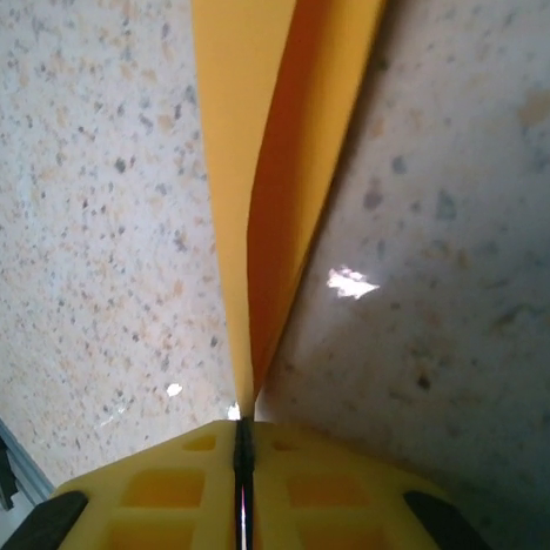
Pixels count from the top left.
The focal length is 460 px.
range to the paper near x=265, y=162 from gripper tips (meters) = 0.056
